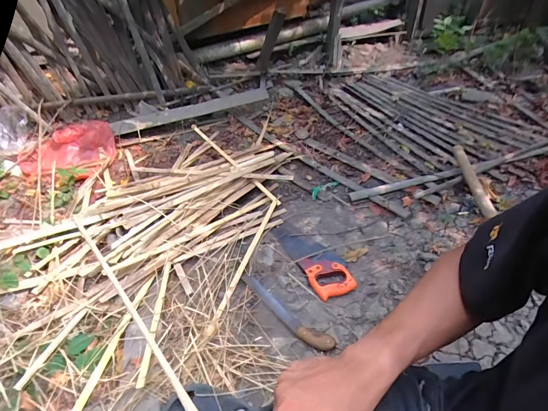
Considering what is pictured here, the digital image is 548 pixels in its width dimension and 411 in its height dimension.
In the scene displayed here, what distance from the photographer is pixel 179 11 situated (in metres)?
1.549

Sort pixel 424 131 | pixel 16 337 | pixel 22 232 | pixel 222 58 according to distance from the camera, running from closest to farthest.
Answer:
pixel 16 337 < pixel 22 232 < pixel 424 131 < pixel 222 58

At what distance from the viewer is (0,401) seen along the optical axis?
738 millimetres

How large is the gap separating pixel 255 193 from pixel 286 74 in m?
0.974

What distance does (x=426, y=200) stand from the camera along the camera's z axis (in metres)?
1.081

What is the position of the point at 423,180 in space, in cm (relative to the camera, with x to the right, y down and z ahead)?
(53.7, -8.8, 113.9)

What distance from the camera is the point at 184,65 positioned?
5.136 ft

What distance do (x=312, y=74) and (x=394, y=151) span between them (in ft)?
2.636

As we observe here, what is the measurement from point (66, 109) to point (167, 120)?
48.1 centimetres

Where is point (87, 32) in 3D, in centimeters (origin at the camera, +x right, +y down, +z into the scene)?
(-80.3, -74.3, 137.0)

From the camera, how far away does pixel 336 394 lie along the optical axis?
317 mm

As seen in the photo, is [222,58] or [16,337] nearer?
[16,337]

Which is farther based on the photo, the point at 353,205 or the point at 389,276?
the point at 353,205

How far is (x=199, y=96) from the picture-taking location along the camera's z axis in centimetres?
164.8

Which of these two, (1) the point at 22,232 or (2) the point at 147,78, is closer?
(1) the point at 22,232

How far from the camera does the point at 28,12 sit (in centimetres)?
128.4

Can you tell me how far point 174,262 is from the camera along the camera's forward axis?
38.27 inches

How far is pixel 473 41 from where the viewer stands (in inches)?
86.08

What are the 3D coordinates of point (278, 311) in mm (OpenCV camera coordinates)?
(13, 289, 866)

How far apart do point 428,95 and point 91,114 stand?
1721 mm

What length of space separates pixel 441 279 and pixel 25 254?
1159 millimetres

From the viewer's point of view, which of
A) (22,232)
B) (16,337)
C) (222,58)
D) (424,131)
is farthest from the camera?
(222,58)

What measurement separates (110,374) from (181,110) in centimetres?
114.7
